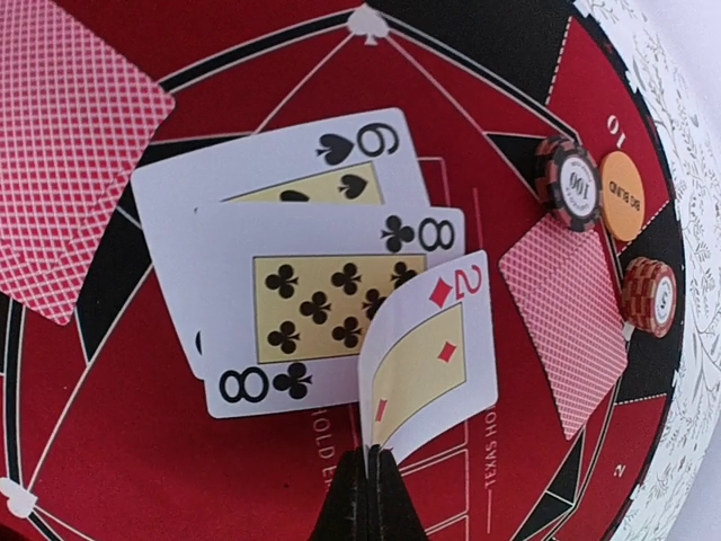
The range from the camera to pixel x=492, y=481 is 0.145 metres.
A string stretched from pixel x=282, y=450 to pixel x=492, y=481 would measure 0.097 metres.
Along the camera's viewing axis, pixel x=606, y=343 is 0.172 metres out.
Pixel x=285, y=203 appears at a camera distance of 0.109 metres.
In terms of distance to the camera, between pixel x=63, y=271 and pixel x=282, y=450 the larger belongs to pixel x=282, y=450.
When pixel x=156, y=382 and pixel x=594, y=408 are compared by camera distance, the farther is pixel x=594, y=408.
